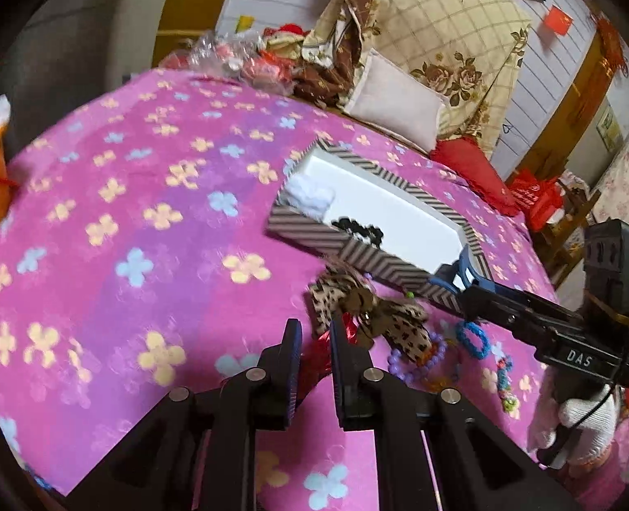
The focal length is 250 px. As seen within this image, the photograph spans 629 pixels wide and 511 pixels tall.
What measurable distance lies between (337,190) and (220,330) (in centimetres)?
26.4

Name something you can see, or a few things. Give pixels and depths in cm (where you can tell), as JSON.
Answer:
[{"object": "red bow", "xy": [318, 355]}, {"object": "blue bracelet", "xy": [473, 341]}, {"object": "leopard bow", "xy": [367, 310], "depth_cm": 21.8}, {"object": "tray", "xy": [318, 232], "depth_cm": 24.3}]

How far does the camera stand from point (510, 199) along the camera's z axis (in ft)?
2.398

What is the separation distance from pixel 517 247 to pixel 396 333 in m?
0.672

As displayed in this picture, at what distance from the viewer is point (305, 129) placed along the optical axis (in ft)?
1.637

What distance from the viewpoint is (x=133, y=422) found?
0.371 ft

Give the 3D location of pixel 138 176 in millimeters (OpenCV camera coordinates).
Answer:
(-227, -103, 254)

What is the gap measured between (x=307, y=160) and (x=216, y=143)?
0.500ft

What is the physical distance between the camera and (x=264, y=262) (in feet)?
0.805

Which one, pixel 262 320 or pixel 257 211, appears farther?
pixel 257 211

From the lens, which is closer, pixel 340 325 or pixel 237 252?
pixel 340 325

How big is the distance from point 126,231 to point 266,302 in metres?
0.166

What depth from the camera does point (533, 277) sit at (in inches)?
20.51

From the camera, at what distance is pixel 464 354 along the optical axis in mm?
257

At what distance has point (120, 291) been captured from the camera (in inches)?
6.65

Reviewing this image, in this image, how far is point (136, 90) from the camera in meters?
0.377

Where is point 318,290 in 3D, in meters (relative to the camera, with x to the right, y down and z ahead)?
(0.003, 0.031, 0.218)

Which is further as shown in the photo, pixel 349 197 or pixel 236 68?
pixel 236 68
